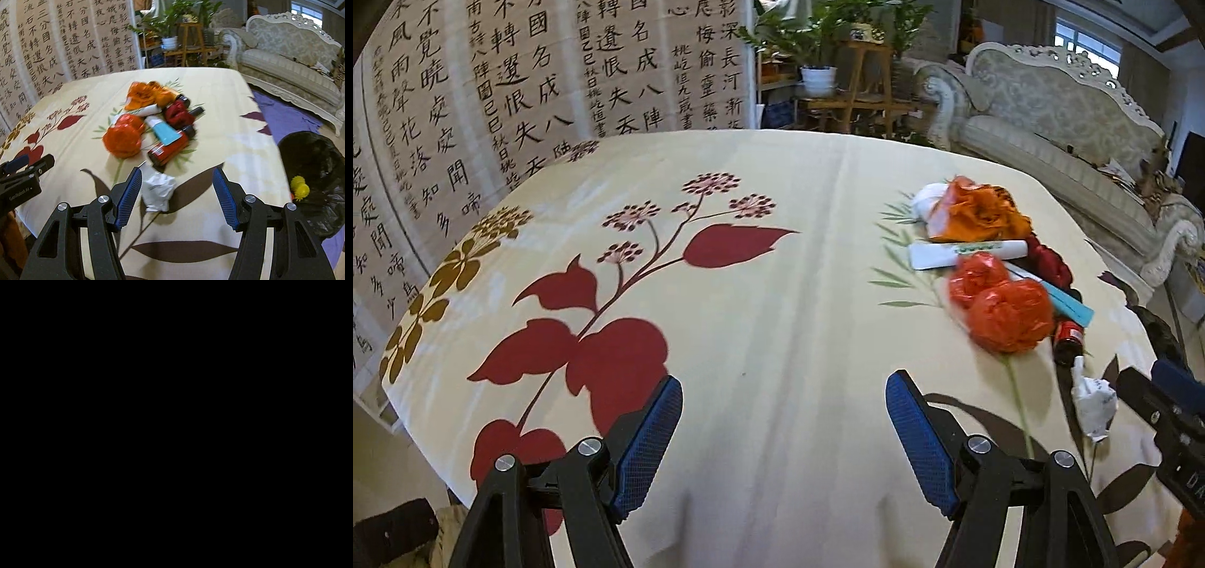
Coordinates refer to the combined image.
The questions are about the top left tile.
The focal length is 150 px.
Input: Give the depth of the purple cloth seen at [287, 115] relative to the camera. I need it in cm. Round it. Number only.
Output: 112
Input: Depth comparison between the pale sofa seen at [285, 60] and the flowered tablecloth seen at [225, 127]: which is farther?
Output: pale sofa
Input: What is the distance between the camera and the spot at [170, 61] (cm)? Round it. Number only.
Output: 160
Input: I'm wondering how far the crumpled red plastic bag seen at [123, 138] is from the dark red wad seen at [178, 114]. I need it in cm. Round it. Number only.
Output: 8
